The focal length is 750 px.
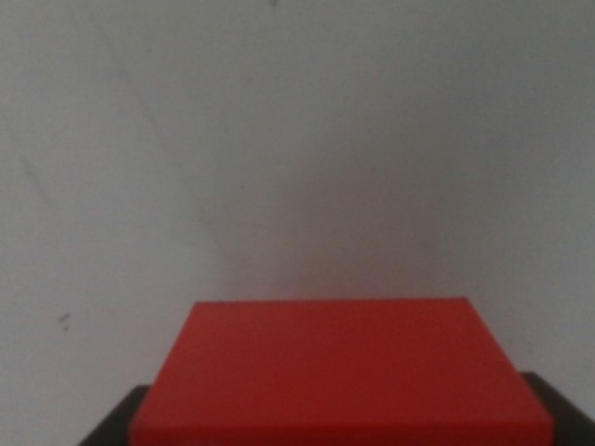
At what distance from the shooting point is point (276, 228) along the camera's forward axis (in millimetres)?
160

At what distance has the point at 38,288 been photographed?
0.158 m

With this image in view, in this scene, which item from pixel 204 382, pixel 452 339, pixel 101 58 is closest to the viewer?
pixel 204 382

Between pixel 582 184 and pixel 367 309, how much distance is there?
5.7 cm

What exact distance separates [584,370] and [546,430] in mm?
82

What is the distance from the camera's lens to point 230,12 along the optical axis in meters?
0.155

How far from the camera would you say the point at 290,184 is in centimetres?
15.9

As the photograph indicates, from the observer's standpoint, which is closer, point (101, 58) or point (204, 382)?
point (204, 382)

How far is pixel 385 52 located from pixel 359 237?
0.040m

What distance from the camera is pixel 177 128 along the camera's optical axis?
0.509 ft

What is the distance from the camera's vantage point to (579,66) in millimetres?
161

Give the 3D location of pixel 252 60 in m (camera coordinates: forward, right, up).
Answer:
(0.156, -0.009, 0.034)

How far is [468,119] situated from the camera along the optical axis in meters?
0.162

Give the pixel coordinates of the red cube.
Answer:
[342, 420]

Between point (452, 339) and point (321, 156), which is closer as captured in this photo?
point (452, 339)

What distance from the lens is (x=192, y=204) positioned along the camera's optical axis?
0.157 metres

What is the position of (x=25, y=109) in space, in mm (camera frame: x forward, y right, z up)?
(152, -54, 23)
